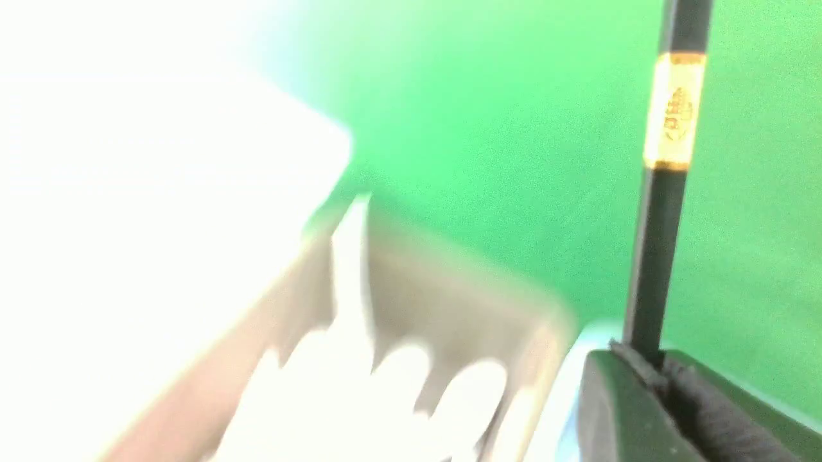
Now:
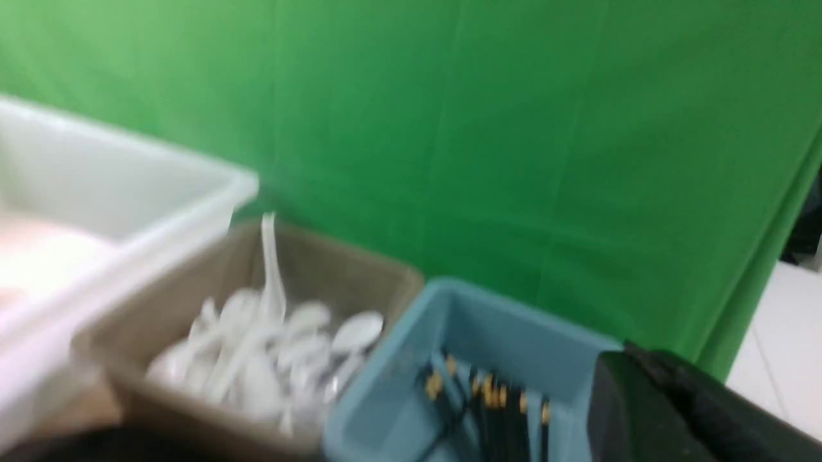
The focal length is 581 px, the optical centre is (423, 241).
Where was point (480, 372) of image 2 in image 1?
out of view
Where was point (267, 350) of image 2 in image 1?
out of view
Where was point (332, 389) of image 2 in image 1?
out of view
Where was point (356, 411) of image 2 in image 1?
out of view
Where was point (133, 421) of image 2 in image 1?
out of view
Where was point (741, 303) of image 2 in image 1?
out of view
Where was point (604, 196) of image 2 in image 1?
out of view
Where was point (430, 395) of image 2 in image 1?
out of view
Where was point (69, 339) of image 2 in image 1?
out of view
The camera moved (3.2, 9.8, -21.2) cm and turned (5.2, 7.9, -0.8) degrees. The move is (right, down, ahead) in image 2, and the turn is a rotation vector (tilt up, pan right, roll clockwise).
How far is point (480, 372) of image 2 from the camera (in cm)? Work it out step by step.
Match in image 1: out of view, so can't triangulate
Depth ≈ 64.3 cm
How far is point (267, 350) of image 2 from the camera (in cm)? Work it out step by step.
Match in image 1: out of view, so can't triangulate
Depth ≈ 56.3 cm
